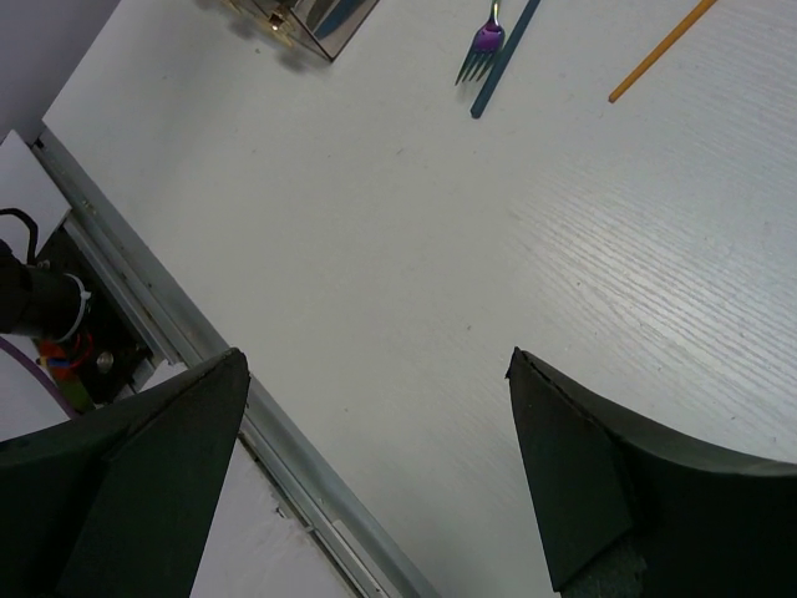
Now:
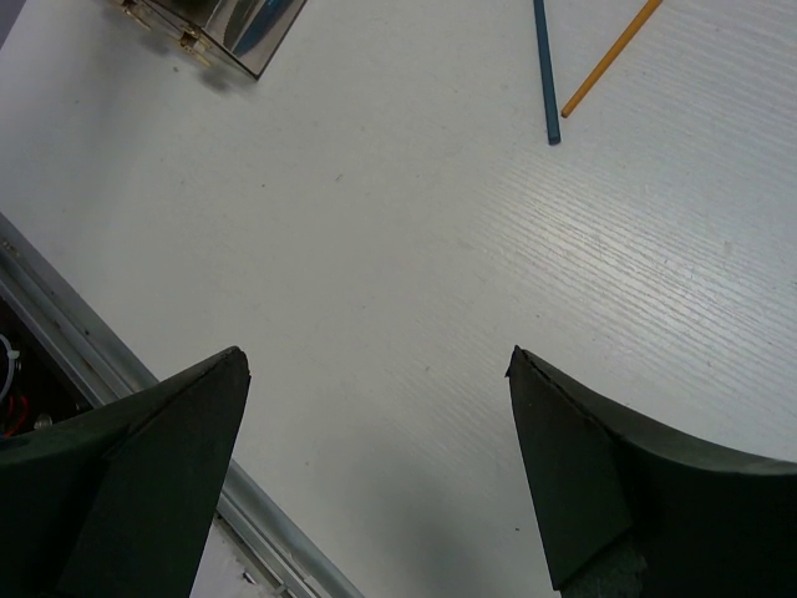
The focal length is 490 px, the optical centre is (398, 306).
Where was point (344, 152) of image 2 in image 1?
[406, 129]
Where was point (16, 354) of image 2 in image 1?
[88, 295]
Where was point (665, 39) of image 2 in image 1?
[719, 36]
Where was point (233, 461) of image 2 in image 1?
[276, 405]
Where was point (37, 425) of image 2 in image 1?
[100, 361]
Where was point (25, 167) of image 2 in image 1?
[111, 134]
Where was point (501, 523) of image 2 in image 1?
hidden
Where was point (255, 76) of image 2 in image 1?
[331, 58]
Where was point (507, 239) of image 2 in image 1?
[554, 213]
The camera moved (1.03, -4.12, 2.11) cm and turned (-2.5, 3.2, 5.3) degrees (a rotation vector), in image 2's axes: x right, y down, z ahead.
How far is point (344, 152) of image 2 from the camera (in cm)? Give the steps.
Same point in image 1: (406, 129)
Lens distortion: small
Corrected for the turn = (406, 129) rotated by (2.5, -3.2, -5.3) degrees = (361, 105)
Disparity in y = 105 - 152 = -47 px
Pixels from centre = 105 - 306 = -201 px
Depth = (focal length * move down - pixels from centre * move ahead) / disparity = (490 * (-4.12) - (-201) * 2.11) / (-47) = (-2018.8 - (-424.11)) / (-47) = -1594.69 / (-47) = 33.9 cm
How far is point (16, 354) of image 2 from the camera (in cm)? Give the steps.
Same point in image 1: (88, 295)
Lens distortion: small
Corrected for the turn = (88, 295) rotated by (2.5, -3.2, -5.3) degrees = (47, 304)
Disparity in y = 304 - 354 = -50 px
Pixels from centre = 304 - 306 = -2 px
Depth = (focal length * move down - pixels from centre * move ahead) / disparity = (490 * (-4.12) - (-2) * 2.11) / (-50) = (-2018.8 - (-4.22)) / (-50) = -2014.58 / (-50) = 40.3 cm
